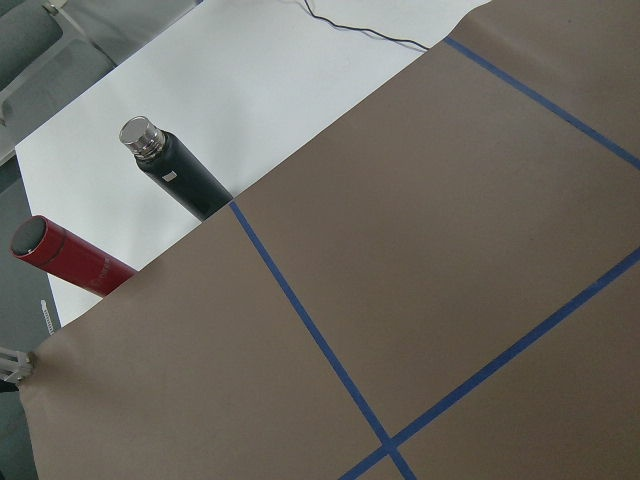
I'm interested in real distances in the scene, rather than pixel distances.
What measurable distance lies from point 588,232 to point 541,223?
4.7 cm

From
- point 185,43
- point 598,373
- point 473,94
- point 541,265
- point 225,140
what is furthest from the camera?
point 185,43

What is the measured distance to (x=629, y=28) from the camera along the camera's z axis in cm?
59.3

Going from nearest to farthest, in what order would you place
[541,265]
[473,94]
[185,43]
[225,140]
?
[541,265]
[473,94]
[225,140]
[185,43]

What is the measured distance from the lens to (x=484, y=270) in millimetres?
520

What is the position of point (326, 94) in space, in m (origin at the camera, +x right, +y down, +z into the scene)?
(0.011, -0.277, 0.870)

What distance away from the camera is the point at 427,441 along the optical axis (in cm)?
46.4

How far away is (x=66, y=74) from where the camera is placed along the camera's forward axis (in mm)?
1881

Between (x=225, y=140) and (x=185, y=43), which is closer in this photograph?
(x=225, y=140)

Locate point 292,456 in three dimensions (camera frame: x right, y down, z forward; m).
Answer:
(-0.030, 0.231, 0.501)

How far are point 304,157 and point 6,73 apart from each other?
1.823m

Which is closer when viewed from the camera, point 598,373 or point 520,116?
point 598,373

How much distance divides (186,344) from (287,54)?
638 millimetres

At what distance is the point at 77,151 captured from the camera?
41.64 inches

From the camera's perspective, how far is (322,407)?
514 millimetres

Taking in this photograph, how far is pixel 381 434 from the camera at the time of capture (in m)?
0.481

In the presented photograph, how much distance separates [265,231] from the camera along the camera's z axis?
645mm

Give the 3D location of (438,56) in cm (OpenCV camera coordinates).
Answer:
(17.2, -27.2, 68.0)

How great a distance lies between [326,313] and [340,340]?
0.126 ft

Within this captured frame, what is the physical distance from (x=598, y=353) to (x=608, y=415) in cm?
5.7

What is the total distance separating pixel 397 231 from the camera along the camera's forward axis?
577 millimetres

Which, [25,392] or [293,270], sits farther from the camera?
[25,392]

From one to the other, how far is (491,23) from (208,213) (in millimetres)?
515
